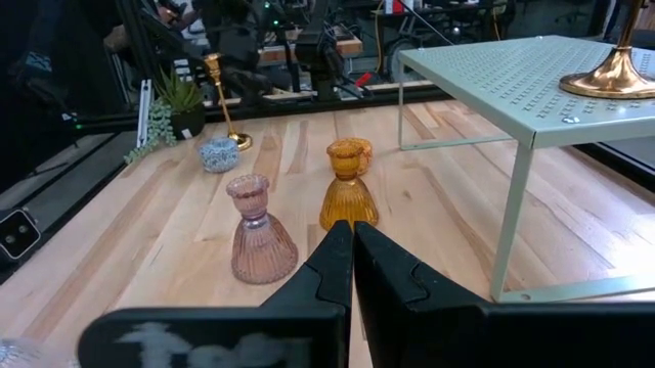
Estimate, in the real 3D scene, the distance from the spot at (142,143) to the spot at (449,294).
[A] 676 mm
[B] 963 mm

[A] 676 mm

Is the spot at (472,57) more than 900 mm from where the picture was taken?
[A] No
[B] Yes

[A] No

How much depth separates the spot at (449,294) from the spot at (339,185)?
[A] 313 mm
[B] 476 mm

[A] 313 mm

